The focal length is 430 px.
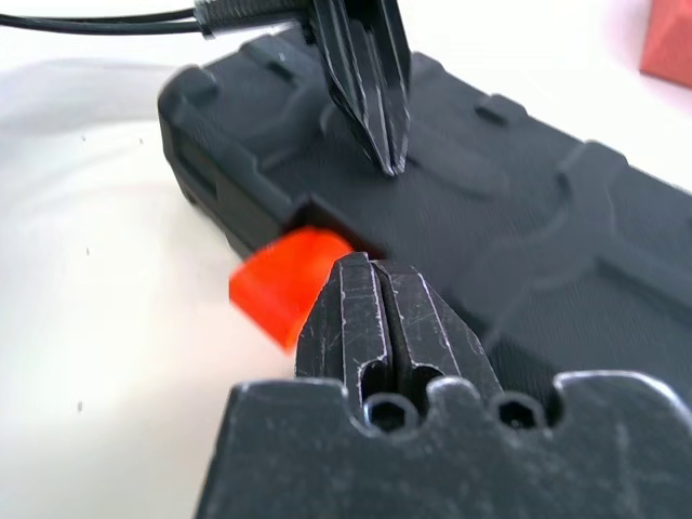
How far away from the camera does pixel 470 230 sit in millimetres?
151

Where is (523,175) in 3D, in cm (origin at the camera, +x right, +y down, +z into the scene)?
(7.3, -3.4, 17.2)

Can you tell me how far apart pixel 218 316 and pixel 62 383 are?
63 millimetres

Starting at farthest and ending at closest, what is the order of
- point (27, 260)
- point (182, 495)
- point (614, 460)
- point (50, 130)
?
point (50, 130) > point (27, 260) > point (182, 495) > point (614, 460)

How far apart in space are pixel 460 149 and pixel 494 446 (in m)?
0.15

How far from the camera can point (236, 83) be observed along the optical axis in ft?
0.64

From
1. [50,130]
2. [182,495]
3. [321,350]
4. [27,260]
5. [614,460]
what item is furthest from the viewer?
[50,130]

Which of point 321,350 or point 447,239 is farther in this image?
point 447,239

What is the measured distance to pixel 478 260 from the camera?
143 mm

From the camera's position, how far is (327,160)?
0.548ft

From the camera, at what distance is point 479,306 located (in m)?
0.13

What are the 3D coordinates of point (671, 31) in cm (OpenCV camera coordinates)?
(26.3, -18.3, 34.1)

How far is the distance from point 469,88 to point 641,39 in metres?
0.33

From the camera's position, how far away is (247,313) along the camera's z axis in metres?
0.14

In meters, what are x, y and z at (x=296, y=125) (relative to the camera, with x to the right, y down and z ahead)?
(-0.019, -0.056, 0.179)

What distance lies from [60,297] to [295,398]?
177mm

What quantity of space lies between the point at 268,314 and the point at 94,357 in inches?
3.46

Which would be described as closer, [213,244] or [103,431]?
[103,431]

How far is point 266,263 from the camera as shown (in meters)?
0.14

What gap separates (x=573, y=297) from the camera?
0.14 metres

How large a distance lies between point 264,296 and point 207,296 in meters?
0.07

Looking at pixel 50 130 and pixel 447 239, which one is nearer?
pixel 447 239

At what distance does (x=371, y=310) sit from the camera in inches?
2.81
